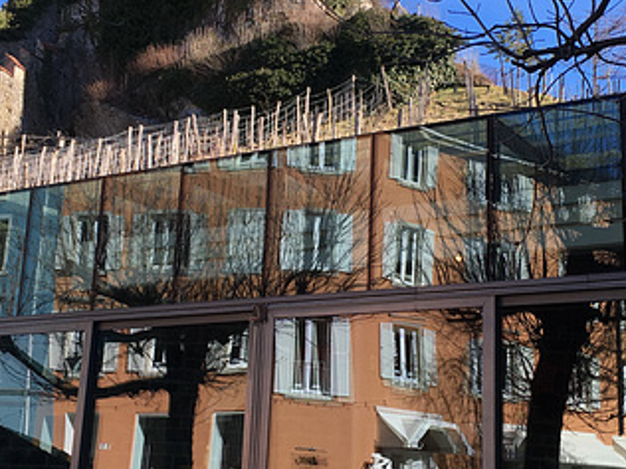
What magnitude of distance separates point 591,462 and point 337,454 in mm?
1505

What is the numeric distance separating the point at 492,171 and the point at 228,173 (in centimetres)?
194

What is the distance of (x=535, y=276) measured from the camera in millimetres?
5462

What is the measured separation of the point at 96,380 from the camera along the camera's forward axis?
7069 millimetres

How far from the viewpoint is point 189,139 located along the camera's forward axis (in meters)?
19.5

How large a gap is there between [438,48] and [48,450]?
183 inches

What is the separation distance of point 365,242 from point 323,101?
16.3 m

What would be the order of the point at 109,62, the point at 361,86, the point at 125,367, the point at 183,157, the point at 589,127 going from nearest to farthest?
1. the point at 589,127
2. the point at 125,367
3. the point at 183,157
4. the point at 361,86
5. the point at 109,62

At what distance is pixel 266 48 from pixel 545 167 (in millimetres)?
18447

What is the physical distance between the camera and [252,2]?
2589 centimetres

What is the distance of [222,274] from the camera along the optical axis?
670 centimetres

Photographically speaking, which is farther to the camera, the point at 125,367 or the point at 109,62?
the point at 109,62

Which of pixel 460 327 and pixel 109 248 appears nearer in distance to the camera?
pixel 460 327

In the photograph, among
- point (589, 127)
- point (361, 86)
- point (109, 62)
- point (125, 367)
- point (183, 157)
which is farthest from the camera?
point (109, 62)

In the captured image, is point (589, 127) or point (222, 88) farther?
point (222, 88)

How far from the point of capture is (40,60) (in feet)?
93.1

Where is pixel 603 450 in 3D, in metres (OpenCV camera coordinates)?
(1.46, 1.08, 5.07)

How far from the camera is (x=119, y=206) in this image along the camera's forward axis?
7.34 metres

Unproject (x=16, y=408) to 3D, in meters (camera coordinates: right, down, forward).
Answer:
(-2.12, 1.24, 7.37)

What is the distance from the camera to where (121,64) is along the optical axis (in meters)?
27.6

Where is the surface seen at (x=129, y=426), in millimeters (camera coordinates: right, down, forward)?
(-1215, 1273, 6819)

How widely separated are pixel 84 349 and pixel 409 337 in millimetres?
2541

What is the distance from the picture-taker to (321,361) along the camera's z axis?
20.2 feet
